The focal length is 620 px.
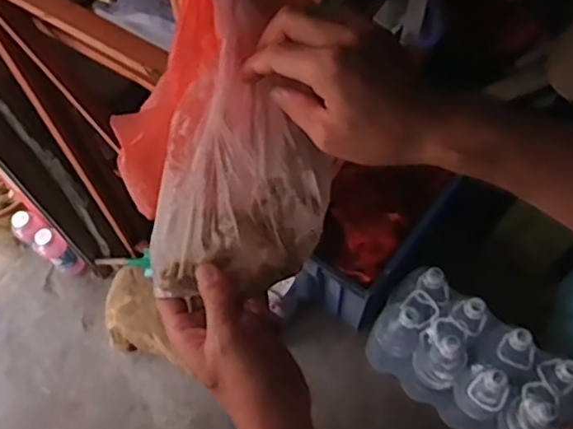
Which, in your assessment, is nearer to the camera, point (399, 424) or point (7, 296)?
point (399, 424)

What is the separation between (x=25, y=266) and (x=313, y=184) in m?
1.557

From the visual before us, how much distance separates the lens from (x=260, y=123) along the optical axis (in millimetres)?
469

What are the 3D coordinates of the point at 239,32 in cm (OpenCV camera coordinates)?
(-3.4, -13.0, 44.3)

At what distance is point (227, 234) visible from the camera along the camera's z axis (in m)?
0.439

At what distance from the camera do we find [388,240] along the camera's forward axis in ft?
4.666

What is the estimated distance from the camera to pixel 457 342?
51.46 inches

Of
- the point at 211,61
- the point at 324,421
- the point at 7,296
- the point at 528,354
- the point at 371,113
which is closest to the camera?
the point at 371,113

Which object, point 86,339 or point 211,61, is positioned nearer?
point 211,61

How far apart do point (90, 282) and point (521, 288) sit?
1349 mm

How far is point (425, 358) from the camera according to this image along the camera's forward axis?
54.56 inches

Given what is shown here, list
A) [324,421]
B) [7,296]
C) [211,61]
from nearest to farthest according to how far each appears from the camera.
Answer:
[211,61], [324,421], [7,296]

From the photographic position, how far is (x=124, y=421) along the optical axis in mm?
1605

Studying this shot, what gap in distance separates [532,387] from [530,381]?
1.2 centimetres

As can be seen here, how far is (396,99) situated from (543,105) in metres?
1.379

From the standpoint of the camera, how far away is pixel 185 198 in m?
0.444

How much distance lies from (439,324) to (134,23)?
0.883 m

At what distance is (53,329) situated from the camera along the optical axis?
5.627 ft

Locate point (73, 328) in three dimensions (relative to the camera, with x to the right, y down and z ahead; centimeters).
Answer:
(-59.3, 31.7, 172.0)

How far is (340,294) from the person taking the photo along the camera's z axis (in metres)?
1.541

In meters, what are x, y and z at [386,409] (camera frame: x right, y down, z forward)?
(0.255, 0.501, 1.619)

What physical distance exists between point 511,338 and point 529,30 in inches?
32.39

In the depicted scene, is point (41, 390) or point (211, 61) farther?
point (41, 390)
